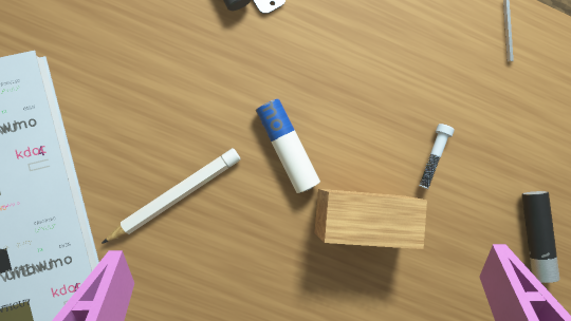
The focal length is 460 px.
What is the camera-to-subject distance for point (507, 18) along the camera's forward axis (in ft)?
1.117

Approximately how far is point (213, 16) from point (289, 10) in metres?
0.054

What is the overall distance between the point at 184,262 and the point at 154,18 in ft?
0.559

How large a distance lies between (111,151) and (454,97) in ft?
0.819

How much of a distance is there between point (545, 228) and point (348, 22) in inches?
8.16

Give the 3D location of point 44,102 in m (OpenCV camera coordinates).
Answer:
(-0.153, -0.037, 0.299)

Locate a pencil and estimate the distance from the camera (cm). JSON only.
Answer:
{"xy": [175, 194], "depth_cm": 31.3}

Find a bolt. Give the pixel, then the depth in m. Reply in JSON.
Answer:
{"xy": [436, 153], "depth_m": 0.328}

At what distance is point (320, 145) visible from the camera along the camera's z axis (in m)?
0.331

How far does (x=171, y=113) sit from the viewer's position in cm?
32.3

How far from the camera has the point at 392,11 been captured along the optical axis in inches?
13.27

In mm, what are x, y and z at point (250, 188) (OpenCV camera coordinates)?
(-25, 20, 327)

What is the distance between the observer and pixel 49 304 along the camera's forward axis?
0.298m

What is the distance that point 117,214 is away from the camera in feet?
1.046

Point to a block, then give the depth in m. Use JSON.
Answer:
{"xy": [370, 219], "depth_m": 0.290}

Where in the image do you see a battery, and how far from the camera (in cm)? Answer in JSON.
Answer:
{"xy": [288, 146], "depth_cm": 31.1}

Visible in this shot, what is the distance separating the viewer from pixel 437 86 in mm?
339

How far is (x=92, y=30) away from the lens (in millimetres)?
319
